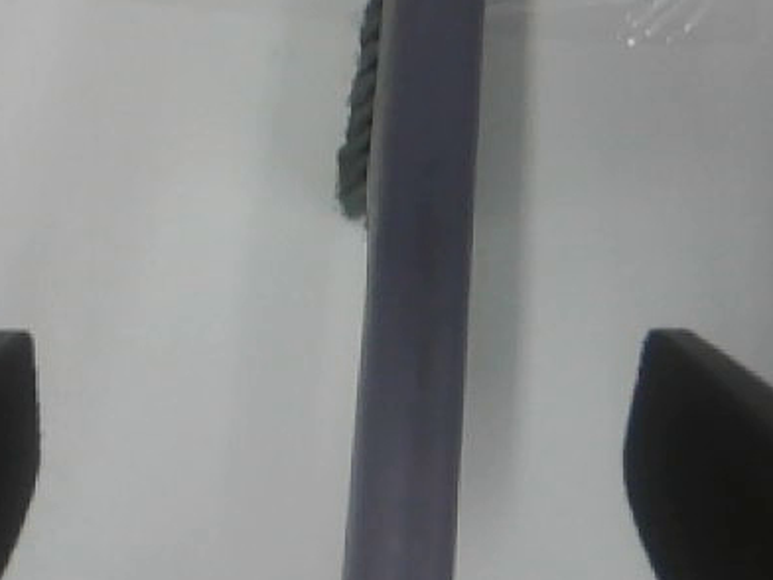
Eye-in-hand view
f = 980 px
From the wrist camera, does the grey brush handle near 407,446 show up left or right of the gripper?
Right
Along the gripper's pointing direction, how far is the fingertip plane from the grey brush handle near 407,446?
About 4.0 in
